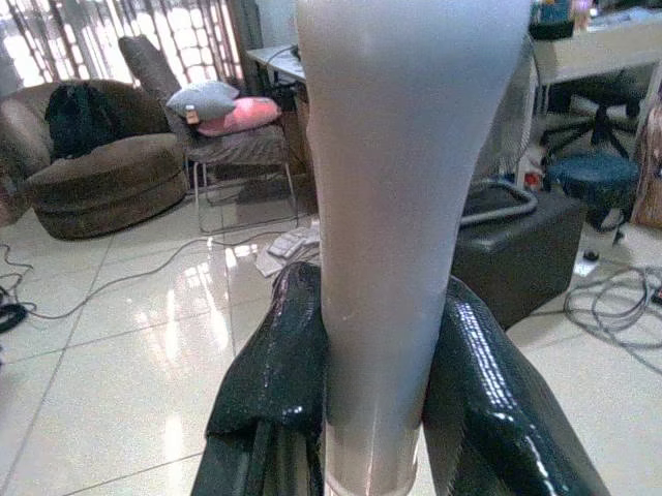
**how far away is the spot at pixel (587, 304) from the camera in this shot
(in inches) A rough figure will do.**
47 in

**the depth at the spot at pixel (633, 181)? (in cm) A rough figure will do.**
124 cm

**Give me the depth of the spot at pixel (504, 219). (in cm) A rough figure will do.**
106 cm

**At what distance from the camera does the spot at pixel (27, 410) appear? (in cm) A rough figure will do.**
108 cm

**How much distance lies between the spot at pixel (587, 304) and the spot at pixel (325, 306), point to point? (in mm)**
1335 mm

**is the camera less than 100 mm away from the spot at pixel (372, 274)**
yes

